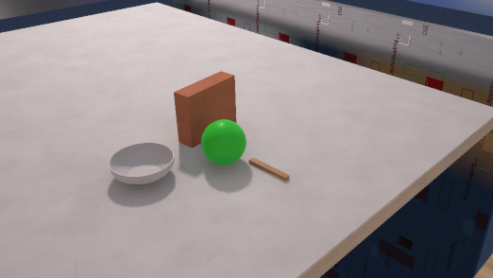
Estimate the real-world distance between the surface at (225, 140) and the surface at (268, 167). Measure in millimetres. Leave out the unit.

77

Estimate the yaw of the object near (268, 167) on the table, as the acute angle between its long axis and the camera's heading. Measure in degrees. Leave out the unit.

46

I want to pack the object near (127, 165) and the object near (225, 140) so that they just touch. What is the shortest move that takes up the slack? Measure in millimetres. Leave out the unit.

41

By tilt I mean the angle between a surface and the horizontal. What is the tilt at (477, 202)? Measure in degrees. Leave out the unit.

90

